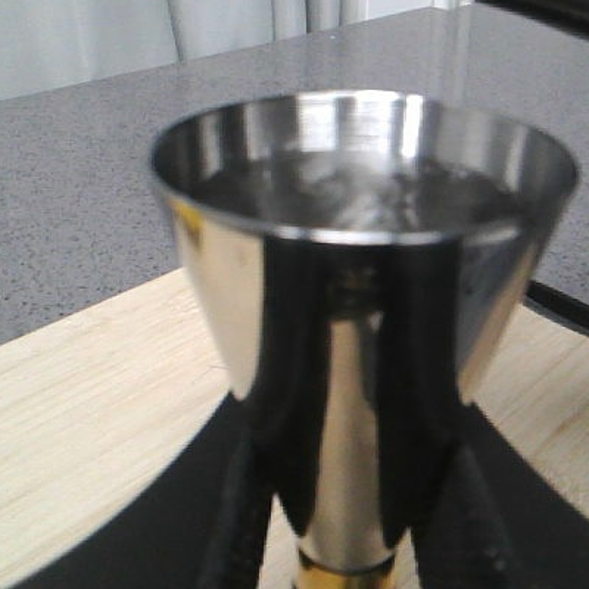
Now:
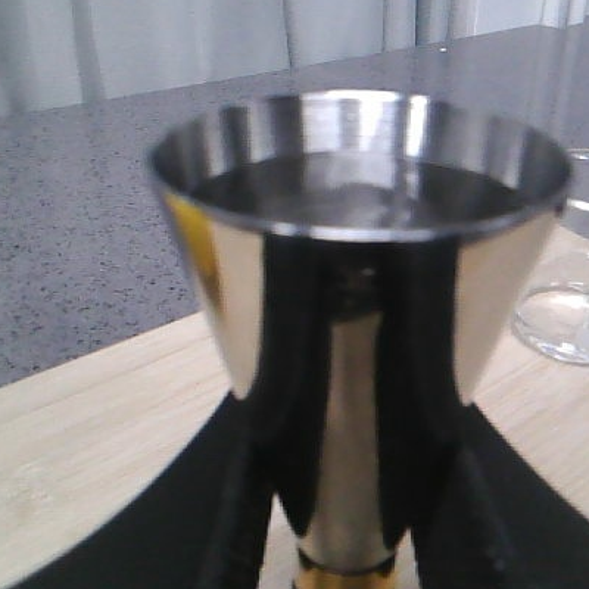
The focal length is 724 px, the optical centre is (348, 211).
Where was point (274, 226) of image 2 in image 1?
moved
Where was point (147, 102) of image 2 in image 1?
[29, 104]
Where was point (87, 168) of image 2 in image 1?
out of view
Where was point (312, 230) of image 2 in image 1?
moved
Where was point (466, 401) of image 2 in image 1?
on the gripper
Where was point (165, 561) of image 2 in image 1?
on the gripper
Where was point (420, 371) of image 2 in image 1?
on the gripper
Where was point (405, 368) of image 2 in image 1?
on the gripper
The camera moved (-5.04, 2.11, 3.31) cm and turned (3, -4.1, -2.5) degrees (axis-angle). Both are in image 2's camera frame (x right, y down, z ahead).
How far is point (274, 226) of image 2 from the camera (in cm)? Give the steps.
Same point in image 1: it moved, so can't triangulate
Depth ≈ 6.4 cm
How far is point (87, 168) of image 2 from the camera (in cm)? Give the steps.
Same point in image 1: out of view, so can't triangulate
Depth ≈ 43.5 cm
